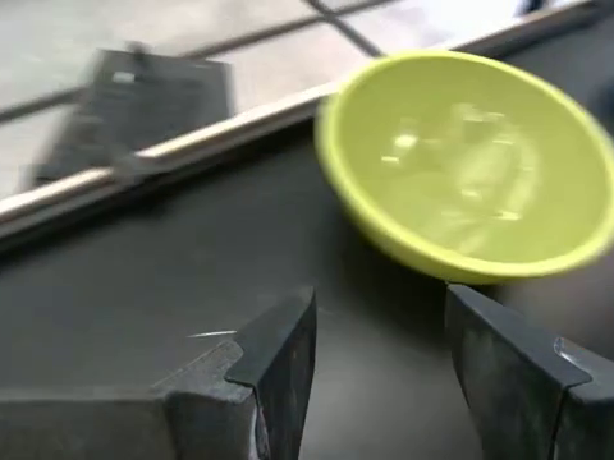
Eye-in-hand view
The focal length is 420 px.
Which one's nearer, the point at (x=367, y=389) or the point at (x=324, y=277)? Answer: The point at (x=367, y=389)
Which one's nearer, the point at (x=385, y=23) or the point at (x=417, y=309)? Answer: The point at (x=417, y=309)
The point at (x=356, y=113) closer than 14 cm to the lens? Answer: No
What's the z-distance of the point at (x=393, y=355) from the camera? I need it in centimetres. Answer: 26.0 cm
How far is the point at (x=211, y=288) from the point at (x=367, y=389)? I need it in centimetres. Answer: 12.2 cm
Estimate the distance that separates the point at (x=356, y=113) and the point at (x=385, y=23). I need it in centimetres. Answer: 205.1 cm
Measure the straight-line distance from the point at (x=324, y=277) to the point at (x=393, y=355). I need it in centimetres. Answer: 7.1 cm
